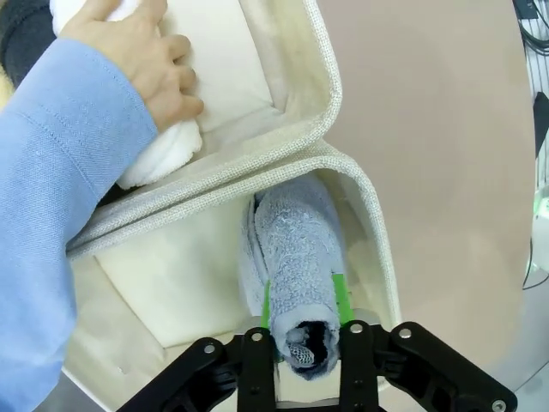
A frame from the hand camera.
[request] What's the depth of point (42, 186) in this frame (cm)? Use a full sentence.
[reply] Point (42, 186) has a depth from the camera of 12 cm.
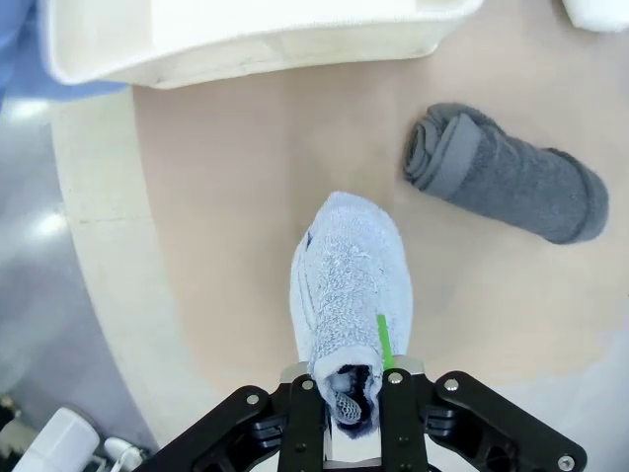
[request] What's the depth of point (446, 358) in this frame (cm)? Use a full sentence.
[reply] Point (446, 358) has a depth from the camera of 40 cm.
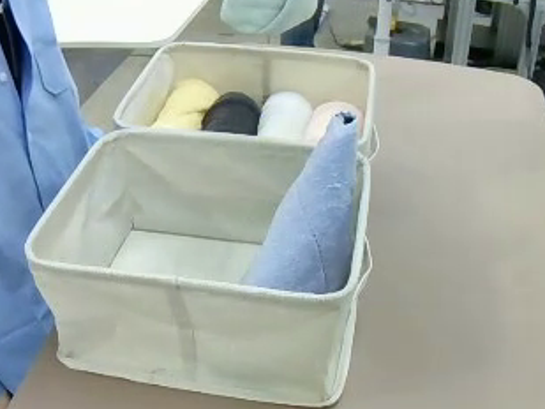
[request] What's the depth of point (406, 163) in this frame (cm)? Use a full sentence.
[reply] Point (406, 163) has a depth from the camera of 88 cm.
